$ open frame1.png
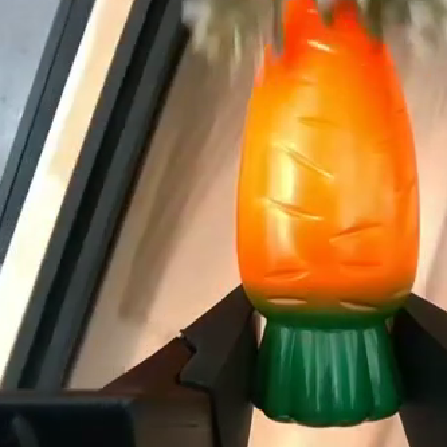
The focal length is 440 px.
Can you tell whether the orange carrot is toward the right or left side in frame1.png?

Right.

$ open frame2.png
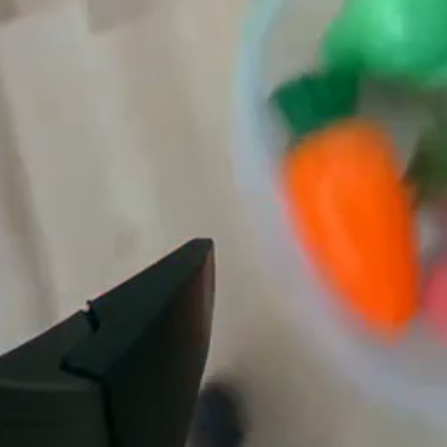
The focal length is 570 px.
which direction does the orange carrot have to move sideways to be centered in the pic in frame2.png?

Left.

